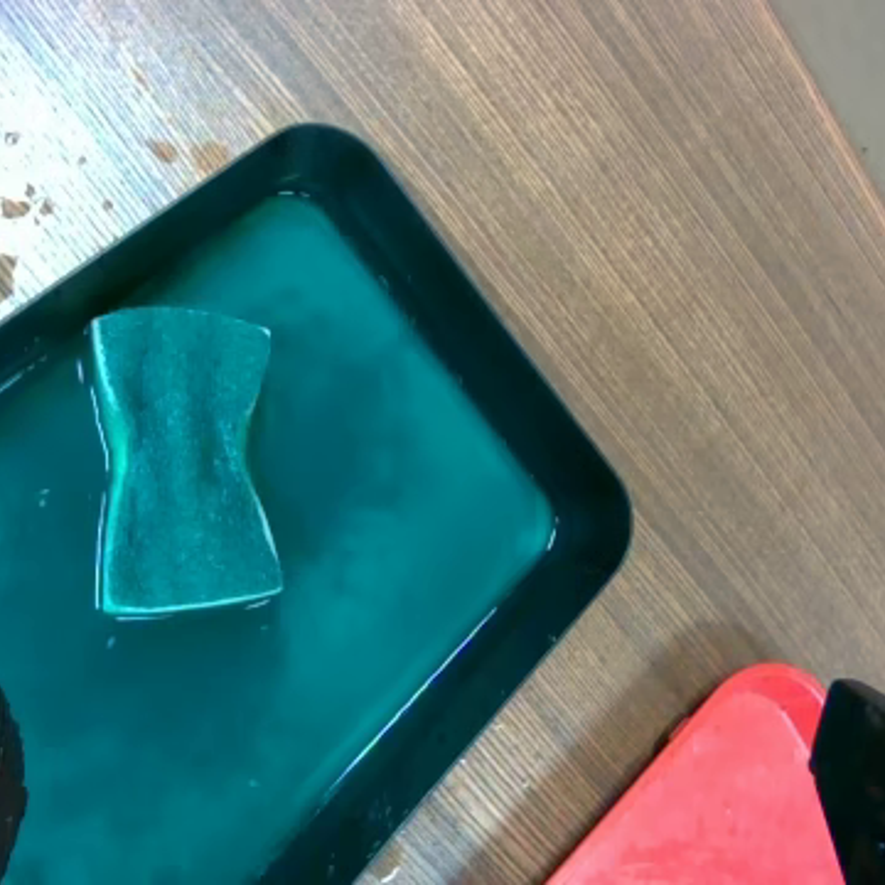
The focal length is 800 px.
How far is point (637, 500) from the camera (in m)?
0.34
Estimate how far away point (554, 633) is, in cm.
27.3
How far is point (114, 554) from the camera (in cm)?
23.0
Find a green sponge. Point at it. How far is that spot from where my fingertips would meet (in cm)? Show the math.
Where the fingertips would meet: pixel (411, 726), depth ≈ 9.5 cm
Green sponge: pixel (180, 360), depth ≈ 23.8 cm
Ahead = object depth - fingertip depth = 23.8 - 9.5 = 14.3 cm
Right of the fingertips ≈ -7.0 cm
Down from the fingertips ≈ -5.9 cm
Total distance = √(ahead² + right² + down²) = √(14.3² + (-7.0)² + (-5.9)²) = 17.0 cm
